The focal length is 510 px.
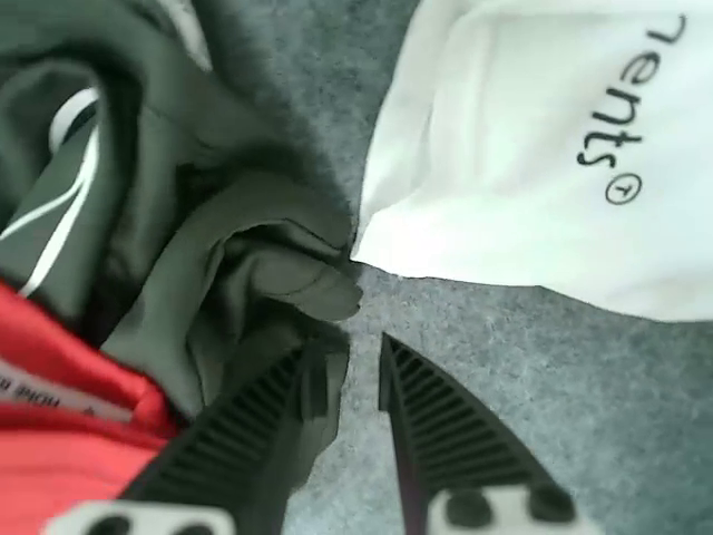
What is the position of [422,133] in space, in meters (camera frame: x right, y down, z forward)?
(0.025, -0.042, 0.162)

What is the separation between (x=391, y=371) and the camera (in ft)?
0.39

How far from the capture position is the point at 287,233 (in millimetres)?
160

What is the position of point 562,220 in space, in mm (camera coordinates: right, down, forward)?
(73, -15, 172)

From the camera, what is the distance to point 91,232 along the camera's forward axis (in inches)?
5.69

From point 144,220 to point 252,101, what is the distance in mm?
49

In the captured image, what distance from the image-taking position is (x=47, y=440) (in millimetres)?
140

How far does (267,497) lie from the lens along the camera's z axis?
0.09 meters

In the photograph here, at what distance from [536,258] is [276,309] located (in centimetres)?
9.3

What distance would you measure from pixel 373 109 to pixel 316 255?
0.165ft

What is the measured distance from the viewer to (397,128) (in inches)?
6.36

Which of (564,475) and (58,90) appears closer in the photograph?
(58,90)

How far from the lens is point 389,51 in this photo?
0.15m

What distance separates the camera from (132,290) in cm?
15.7

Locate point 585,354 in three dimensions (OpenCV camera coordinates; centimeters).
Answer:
(9.4, 3.5, 19.9)

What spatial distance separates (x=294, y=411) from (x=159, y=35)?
10.3cm

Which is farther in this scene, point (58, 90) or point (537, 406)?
point (537, 406)

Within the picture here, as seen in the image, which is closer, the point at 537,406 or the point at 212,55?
the point at 212,55

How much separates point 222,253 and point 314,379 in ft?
0.17

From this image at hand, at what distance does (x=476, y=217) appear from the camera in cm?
16.9
